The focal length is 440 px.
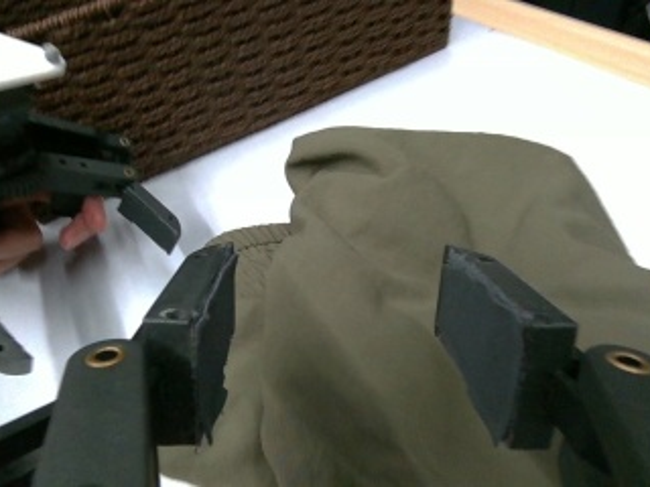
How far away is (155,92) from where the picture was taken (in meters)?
0.29

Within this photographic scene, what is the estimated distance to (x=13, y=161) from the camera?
20.0cm

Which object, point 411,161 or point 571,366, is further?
point 411,161

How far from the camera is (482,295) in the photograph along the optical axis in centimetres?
8.2

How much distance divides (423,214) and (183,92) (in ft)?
0.68

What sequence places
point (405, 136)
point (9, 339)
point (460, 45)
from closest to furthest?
point (9, 339)
point (405, 136)
point (460, 45)

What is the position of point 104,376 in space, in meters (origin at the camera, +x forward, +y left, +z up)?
(0.058, 0.030, -0.018)

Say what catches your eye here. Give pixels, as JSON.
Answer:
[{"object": "green cloth", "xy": [431, 305]}]

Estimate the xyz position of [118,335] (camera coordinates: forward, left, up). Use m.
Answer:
(0.243, 0.117, -0.053)

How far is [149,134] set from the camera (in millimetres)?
306

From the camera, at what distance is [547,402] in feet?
0.23

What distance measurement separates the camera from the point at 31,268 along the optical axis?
0.937ft

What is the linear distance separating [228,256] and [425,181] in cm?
10.9

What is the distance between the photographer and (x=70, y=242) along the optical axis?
24.9 cm

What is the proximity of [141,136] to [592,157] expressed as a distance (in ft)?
0.98

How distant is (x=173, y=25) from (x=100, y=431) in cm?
28.1

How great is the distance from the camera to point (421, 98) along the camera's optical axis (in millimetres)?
355

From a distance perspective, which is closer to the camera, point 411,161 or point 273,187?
point 411,161
